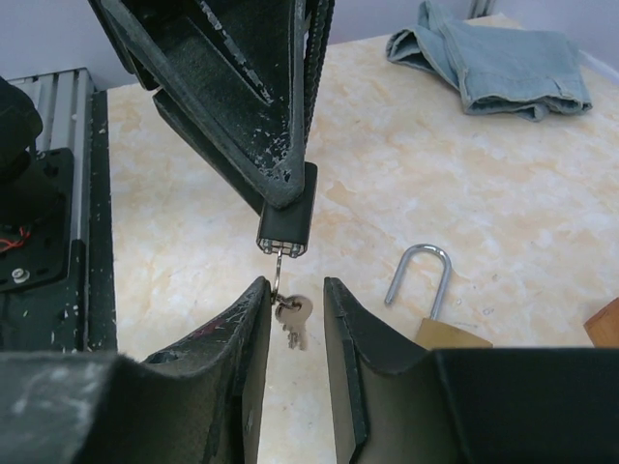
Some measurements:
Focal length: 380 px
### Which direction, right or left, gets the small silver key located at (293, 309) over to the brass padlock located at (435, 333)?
right

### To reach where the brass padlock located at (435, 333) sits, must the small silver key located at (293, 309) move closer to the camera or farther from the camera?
farther

